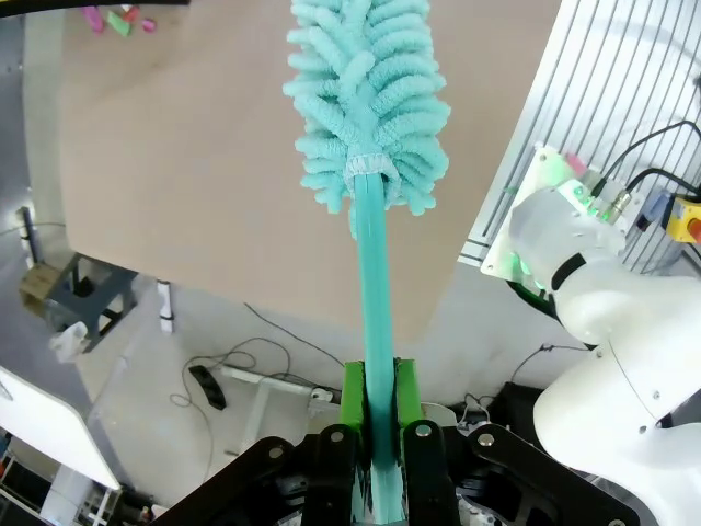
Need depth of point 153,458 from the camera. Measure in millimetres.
Somewhere near 2802 millimetres.

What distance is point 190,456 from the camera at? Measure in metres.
Depth: 2.640 metres.

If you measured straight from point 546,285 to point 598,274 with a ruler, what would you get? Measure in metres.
Best guess: 0.098 metres.

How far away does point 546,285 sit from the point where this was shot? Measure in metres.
Roughly 0.500 metres.

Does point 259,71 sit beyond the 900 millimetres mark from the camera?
No.

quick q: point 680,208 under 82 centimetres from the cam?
Yes.

